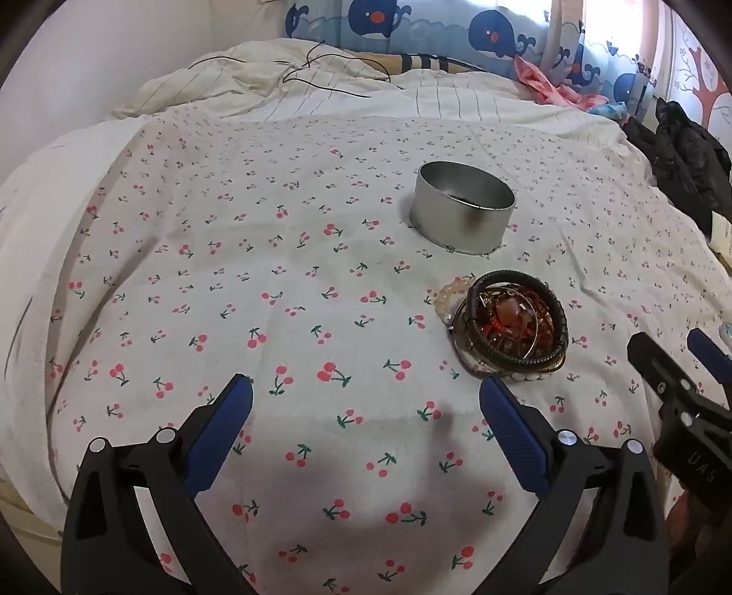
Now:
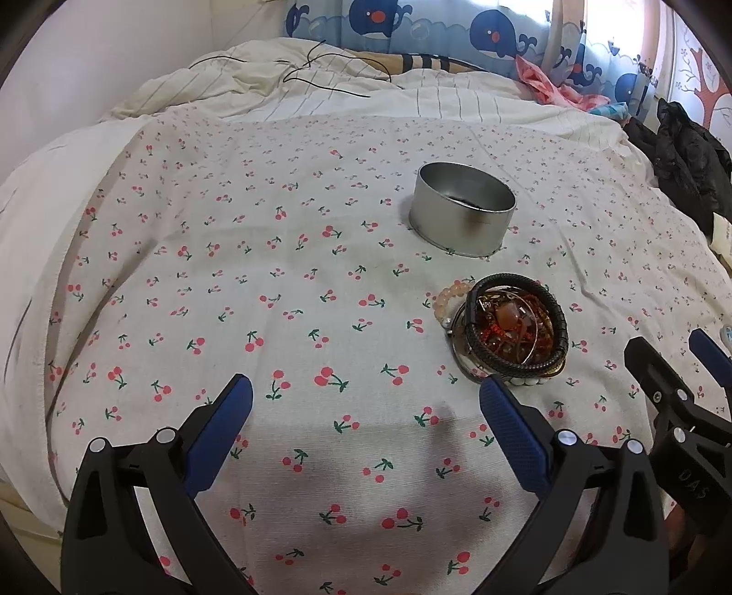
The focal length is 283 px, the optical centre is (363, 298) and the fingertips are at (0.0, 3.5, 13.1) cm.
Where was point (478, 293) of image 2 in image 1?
[479, 290]
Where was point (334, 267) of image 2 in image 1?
[335, 265]
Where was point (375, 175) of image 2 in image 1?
[375, 173]
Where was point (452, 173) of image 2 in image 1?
[452, 171]
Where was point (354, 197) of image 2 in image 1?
[355, 196]
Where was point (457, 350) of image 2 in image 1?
[459, 346]
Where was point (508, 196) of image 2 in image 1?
[508, 195]
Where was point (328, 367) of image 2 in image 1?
[330, 362]
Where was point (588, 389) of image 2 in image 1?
[589, 384]
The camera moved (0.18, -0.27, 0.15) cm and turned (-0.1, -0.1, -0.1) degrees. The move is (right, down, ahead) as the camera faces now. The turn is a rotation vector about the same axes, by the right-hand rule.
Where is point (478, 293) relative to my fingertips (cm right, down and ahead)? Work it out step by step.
Same point in image 1: (479, 290)
Lens distortion: small
With the camera's turn undone = (479, 290) rotated by (0.1, 0.1, 0.1) degrees = (480, 290)
Shift in y = 290 - 293 = -3 px, too small to triangulate
Depth: about 18.2 cm
Right of the camera: about 7.9 cm
Down from the camera: about -0.4 cm
Offset = (right, down, depth) - fingertips = (7.9, -0.4, 18.2) - (0.0, 3.5, 13.1) = (7.9, -3.9, 5.1) cm
Is that point where the fingertips would close? no
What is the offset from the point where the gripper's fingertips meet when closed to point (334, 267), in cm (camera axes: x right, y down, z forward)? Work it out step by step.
Same point in image 1: (335, 265)
Lens distortion: small
With the camera's turn undone = (335, 265) rotated by (0.1, 0.1, 0.1) degrees = (336, 264)
Shift in y = 264 - 267 = -3 px, too small to triangulate
Depth: about 23.0 cm
Right of the camera = (x - centre x) * depth / focal length = (334 - 363) * 23.0 / 283 = -2.4 cm
Down from the camera = (y - centre y) * depth / focal length = (267 - 298) * 23.0 / 283 = -2.5 cm
Offset = (right, down, depth) - fingertips = (-2.4, -2.5, 23.0) - (0.0, 3.5, 13.1) = (-2.4, -6.0, 9.9) cm
Is that point where the fingertips would close? no
